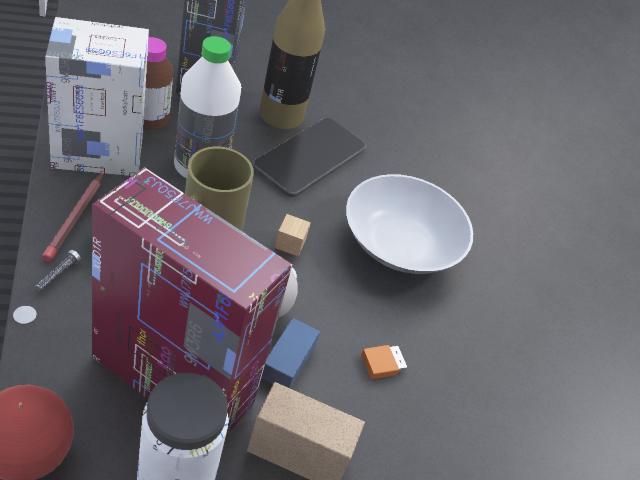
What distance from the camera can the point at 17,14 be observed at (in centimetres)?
212.8

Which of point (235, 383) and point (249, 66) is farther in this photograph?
point (249, 66)

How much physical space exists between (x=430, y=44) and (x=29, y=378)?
0.80 metres

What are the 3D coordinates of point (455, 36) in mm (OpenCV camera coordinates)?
(216, -324, 1301)

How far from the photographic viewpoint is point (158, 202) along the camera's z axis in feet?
2.11

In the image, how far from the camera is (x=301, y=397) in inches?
28.53

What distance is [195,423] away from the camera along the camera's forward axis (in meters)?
0.61

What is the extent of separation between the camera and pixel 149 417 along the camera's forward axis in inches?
23.89

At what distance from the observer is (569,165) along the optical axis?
3.728 feet

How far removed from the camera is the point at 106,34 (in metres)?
0.86

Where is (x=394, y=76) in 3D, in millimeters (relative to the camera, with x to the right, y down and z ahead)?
(109, -239, 1193)

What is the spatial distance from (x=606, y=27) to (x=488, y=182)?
1.743 ft

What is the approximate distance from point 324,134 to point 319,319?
0.29m

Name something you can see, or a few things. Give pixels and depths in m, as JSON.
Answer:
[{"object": "box", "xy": [181, 292], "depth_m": 0.627}, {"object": "phone", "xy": [308, 157], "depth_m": 1.024}]

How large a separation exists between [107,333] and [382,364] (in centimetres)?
27.6

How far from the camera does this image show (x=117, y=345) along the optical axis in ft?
2.42

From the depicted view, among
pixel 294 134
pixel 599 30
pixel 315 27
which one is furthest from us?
pixel 599 30

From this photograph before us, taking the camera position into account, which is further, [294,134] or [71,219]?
[294,134]
